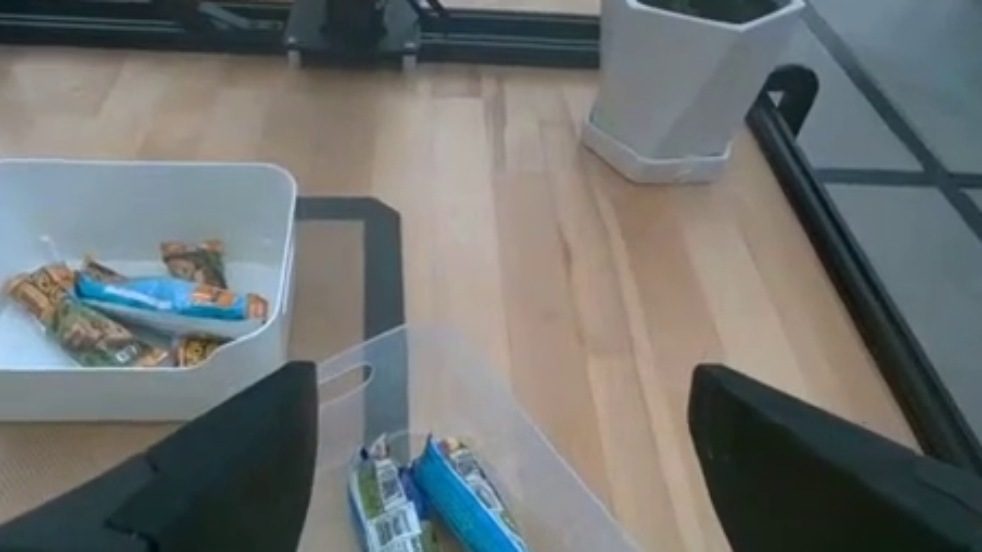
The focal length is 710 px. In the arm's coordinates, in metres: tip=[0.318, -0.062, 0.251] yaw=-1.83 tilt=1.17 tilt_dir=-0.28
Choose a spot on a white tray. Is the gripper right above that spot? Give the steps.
White tray: at (27, 209)
Going straight down, the gripper lands: below the picture
Offset right in the picture ≈ -0.262 m
Offset up in the picture ≈ 0.290 m
Picture right, in the arm's axes = (cos(yaw), sin(yaw)) = (cos(-1.83), sin(-1.83)) = (-0.256, -0.967)
Picture up, in the arm's axes = (-sin(yaw), cos(yaw)) = (0.967, -0.256)
Move = offset right × picture right + offset up × picture up = -0.262 × (-0.256, -0.967) + 0.290 × (0.967, -0.256) = (0.348, 0.179) m
New position = tip + move = (0.318, -0.062) + (0.348, 0.179) = (0.666, 0.117) m
Length of the move = √(0.348² + 0.179²) = 0.391 m
Lined up (within 0.02 m)? 0.391 ≥ 0.02, so no
